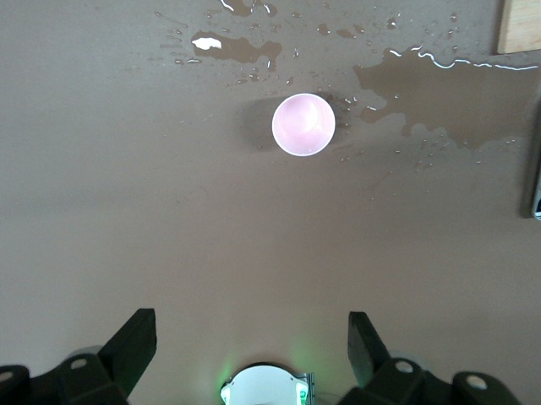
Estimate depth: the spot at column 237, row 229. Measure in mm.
553 mm
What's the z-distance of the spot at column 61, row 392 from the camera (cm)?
9.3 cm
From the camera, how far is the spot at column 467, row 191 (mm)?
529 mm
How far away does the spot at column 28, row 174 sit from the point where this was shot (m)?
0.508 m
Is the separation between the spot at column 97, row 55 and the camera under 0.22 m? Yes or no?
No
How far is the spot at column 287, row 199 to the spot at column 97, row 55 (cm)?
33.9 cm
